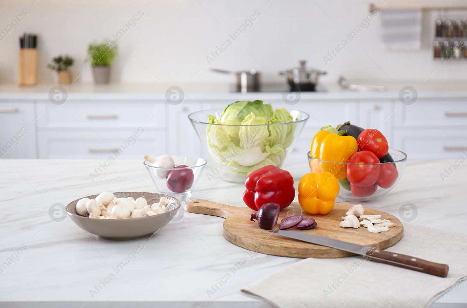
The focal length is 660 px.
[request] How far apart, point to point, are the kitchen knife located at (371, 254) and the ceramic bowl located at (125, 223)? Measure in m.
[reply] 0.41
[request] Depth to the yellow bell pepper located at (332, 152), please. Measure in m.
[reply] 1.35
[request] Looking at the picture, what's the actual width of the yellow bell pepper located at (332, 152)? Measure in m.
[reply] 0.10
[request] Which is the far one, the kitchen knife or the glass bowl located at (244, 145)?
[reply] glass bowl
[request] I need to know which of the ceramic bowl located at (125, 223) and the glass bowl with tomato located at (364, 173) is farther from the camera.
[reply] glass bowl with tomato
[request] how long is the thing, the glass bowl with tomato located at (364, 173)
Measure in m.
[reply] 0.18
